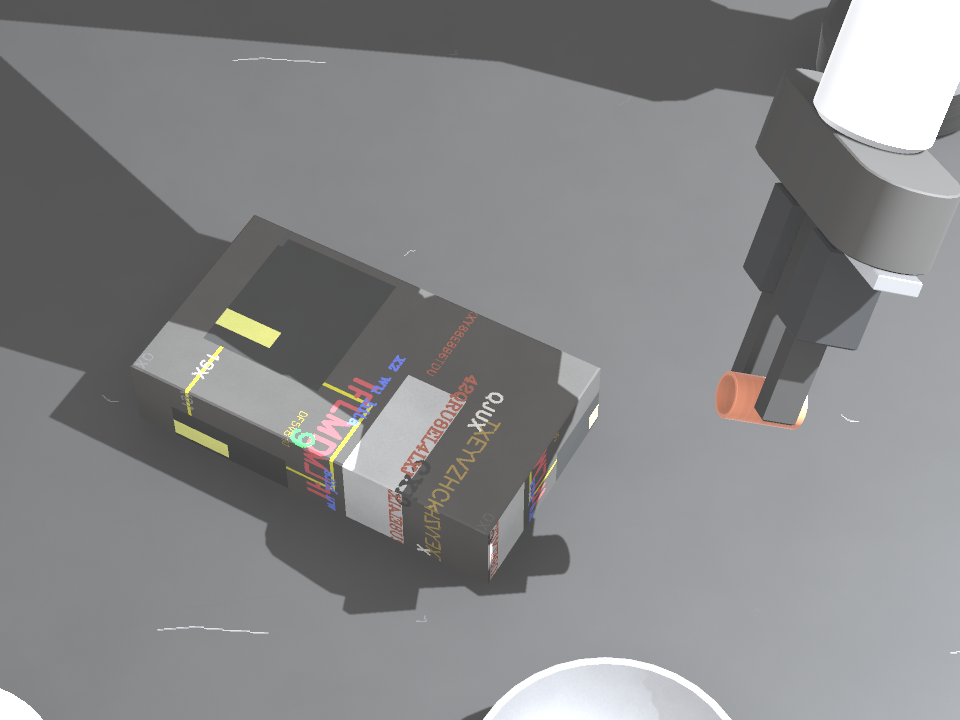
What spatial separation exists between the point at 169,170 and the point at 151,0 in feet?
0.38

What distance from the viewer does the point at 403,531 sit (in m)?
1.03

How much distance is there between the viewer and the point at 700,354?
109.8 cm

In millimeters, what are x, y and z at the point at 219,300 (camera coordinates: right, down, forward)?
(-114, -26, 1067)

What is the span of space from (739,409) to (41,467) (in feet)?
1.04

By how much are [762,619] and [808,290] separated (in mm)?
176

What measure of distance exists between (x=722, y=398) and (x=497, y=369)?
12.7 centimetres

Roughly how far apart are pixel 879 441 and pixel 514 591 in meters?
0.18

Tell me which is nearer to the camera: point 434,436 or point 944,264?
point 434,436

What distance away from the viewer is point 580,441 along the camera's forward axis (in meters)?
1.06

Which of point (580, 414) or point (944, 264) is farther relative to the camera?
point (944, 264)

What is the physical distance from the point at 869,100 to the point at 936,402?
0.797 feet

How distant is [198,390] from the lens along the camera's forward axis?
1038 mm

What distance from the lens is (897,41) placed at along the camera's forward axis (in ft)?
2.84

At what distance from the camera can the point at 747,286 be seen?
1121mm

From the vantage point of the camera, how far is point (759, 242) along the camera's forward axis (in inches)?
37.13

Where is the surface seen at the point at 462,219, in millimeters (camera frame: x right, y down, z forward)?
(-8, -66, 1146)

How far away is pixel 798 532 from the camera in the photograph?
1040mm

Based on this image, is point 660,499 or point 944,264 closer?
point 660,499

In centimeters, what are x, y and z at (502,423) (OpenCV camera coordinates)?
(0.9, 2.7, 102.7)

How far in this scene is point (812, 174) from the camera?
0.90 metres
